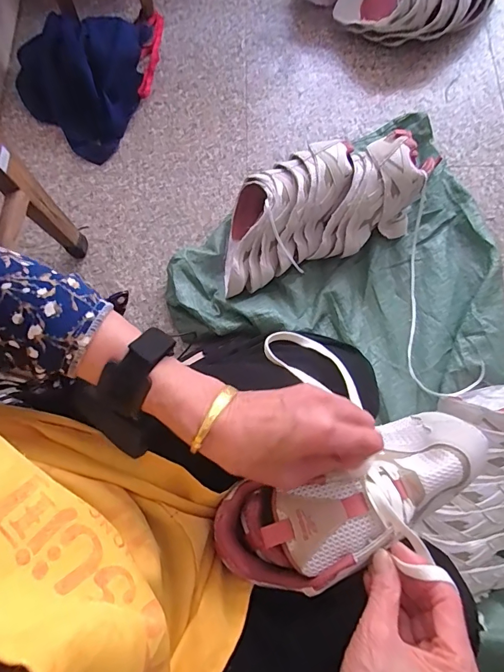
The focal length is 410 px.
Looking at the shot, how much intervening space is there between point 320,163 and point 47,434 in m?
0.679

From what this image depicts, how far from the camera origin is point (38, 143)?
1039mm

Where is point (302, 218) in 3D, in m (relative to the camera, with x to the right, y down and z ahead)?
(0.099, -0.229, 0.794)

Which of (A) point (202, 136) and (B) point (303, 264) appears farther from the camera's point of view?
(A) point (202, 136)

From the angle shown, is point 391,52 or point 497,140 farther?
point 391,52

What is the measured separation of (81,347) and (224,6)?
133.2 centimetres

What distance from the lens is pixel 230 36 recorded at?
1.146m

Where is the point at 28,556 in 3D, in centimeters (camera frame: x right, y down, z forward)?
(-12.1, 12.0, 22.2)

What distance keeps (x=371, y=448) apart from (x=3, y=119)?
130.4 centimetres

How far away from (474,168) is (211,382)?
37.90 inches

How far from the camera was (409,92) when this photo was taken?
3.435 ft

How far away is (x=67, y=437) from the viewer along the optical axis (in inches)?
12.99

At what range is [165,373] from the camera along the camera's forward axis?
293mm

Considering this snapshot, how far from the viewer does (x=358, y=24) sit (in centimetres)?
106.2

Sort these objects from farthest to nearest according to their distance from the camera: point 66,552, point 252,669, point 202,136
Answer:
point 202,136 → point 252,669 → point 66,552

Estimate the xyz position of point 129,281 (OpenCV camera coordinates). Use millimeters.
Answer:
(-266, -118, 885)

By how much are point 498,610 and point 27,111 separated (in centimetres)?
151.6

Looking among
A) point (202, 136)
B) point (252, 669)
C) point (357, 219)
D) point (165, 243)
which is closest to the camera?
point (252, 669)

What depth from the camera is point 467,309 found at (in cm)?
81.6

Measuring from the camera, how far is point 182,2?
1.240 metres

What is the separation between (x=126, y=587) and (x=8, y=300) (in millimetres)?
197

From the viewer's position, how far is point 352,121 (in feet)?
3.323

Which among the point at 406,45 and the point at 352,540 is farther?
the point at 406,45
